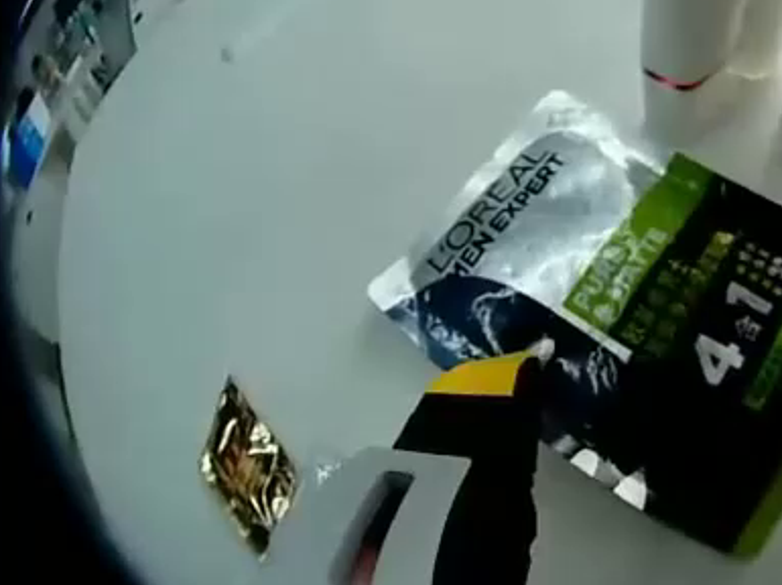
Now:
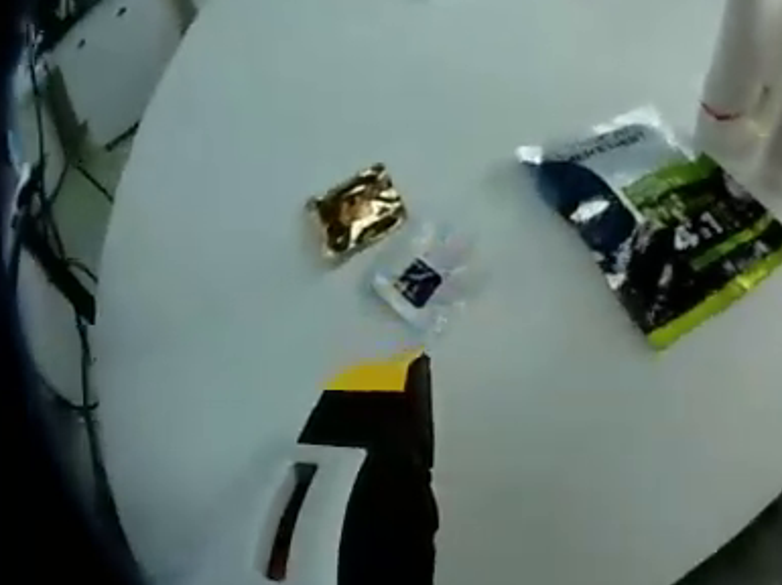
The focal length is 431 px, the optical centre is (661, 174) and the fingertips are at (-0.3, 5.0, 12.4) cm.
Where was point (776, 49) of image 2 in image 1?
out of view
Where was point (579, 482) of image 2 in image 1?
out of view
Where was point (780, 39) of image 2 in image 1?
out of view
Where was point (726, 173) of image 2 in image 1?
[726, 181]
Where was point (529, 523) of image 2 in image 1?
out of view
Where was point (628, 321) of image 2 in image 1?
[686, 541]
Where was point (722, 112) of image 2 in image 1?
[687, 80]
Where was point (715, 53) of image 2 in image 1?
out of view
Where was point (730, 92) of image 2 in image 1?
[693, 44]
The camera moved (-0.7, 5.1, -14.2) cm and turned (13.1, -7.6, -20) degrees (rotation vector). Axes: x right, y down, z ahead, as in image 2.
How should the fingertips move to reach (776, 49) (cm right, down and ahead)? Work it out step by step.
Same point in image 1: out of view, so can't triangulate
Depth by eye: about 27.5 cm
Right of the camera: about 7.8 cm
Down from the camera: about -8.4 cm
Offset = (right, down, depth) - fingertips = (7.8, -8.4, 27.5) - (-0.3, 5.0, 12.4) = (8.1, -13.4, 15.1) cm
Is that point where the fingertips would close? no
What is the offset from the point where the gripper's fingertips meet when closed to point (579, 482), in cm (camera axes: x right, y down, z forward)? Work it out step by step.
Same point in image 1: out of view, so can't triangulate
Depth by eye: about 14.8 cm
Right of the camera: about -3.5 cm
Down from the camera: about 13.3 cm
Offset = (right, down, depth) - fingertips = (-3.5, 13.3, 14.8) - (-0.3, 5.0, 12.4) = (-3.2, 8.3, 2.4) cm
Is that point where the fingertips would close? no
